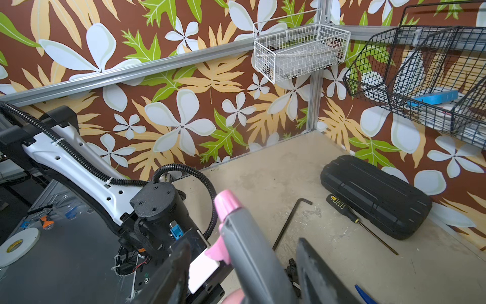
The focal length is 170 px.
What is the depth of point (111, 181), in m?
0.303
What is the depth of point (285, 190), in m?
0.601
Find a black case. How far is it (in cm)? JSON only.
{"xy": [390, 203], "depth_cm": 43.5}
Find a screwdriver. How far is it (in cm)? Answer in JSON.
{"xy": [335, 202], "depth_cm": 51.0}
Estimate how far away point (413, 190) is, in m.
0.453
